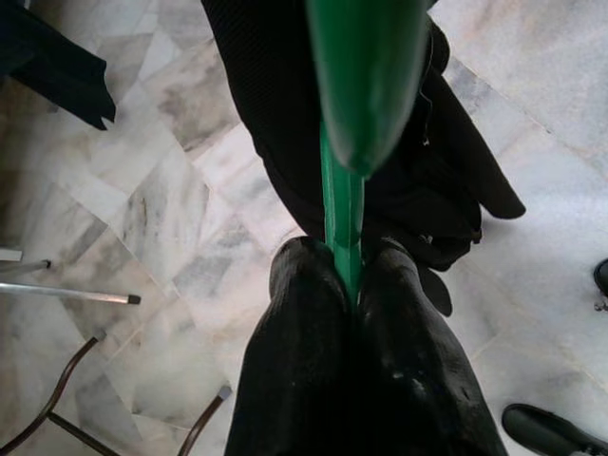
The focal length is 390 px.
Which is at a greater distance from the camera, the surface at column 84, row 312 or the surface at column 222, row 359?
The surface at column 84, row 312.
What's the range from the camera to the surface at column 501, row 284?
About 27.8 inches.
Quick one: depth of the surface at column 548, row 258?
About 26.7 inches.
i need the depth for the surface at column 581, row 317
About 25.2 inches.
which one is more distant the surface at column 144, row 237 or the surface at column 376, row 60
The surface at column 144, row 237.
